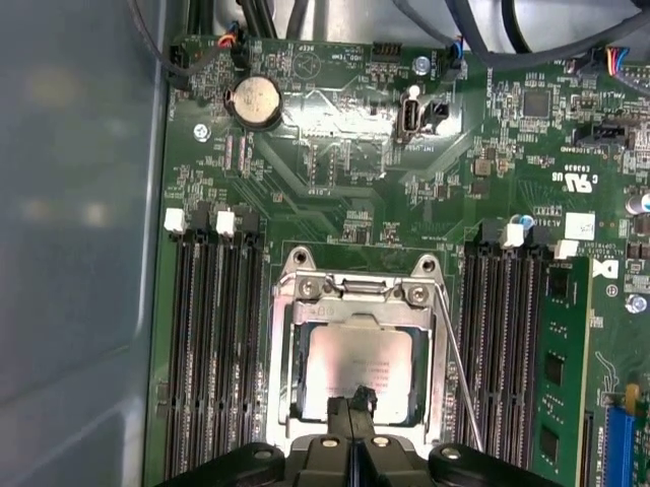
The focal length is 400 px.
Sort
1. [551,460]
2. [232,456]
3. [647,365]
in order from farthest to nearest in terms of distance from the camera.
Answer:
[647,365], [551,460], [232,456]

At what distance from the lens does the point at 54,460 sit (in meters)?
0.12

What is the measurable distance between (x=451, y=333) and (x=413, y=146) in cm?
8.4

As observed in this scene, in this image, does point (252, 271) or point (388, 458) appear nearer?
point (388, 458)

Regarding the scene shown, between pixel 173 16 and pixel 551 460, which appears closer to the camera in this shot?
pixel 551 460

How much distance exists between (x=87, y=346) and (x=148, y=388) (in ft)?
0.18

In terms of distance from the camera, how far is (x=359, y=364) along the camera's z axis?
0.553 ft

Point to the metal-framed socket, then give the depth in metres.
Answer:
(359, 296), 0.171 metres

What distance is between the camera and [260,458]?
9.6 centimetres

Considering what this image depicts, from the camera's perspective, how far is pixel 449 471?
0.10 metres

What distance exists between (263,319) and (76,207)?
84 millimetres

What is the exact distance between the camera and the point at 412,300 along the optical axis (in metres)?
0.17

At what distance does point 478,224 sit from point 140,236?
0.477 feet

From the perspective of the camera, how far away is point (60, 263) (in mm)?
117

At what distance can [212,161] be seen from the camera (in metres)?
0.18

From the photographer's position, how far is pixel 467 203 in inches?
6.99

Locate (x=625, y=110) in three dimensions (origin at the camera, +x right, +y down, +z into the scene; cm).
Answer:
(13.5, -6.2, 17.8)

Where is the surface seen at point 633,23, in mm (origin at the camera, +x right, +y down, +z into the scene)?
(126, -92, 162)

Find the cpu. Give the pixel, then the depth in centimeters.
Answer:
[355, 367], 16.9 centimeters
